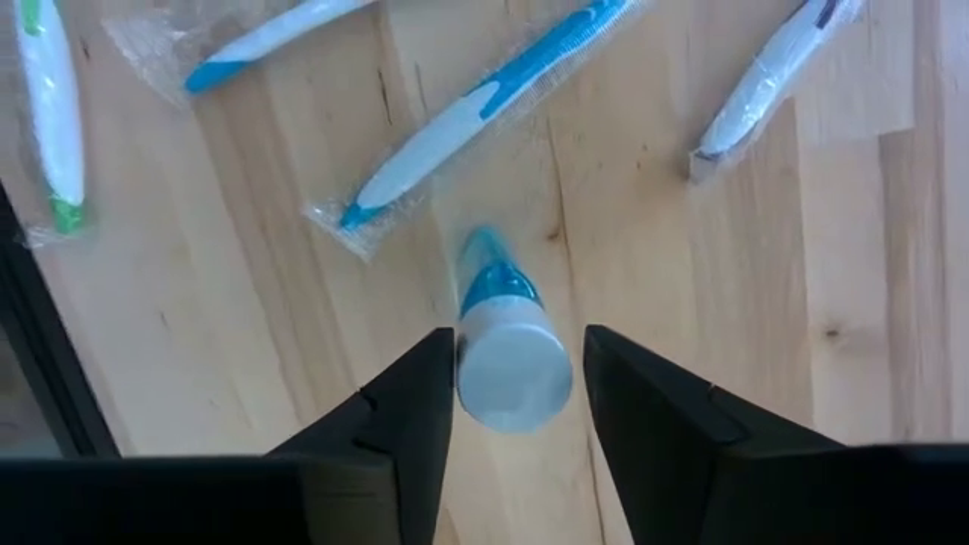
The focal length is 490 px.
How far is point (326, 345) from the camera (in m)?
0.182
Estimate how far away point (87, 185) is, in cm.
16.5
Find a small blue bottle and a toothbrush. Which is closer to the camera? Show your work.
Small blue bottle: pixel (512, 358), depth ≈ 9.8 cm
Toothbrush: pixel (247, 52), depth ≈ 15.4 cm
Compare the depths: 9.8 < 15.4
Closer to the camera: small blue bottle
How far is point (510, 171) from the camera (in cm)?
17.1
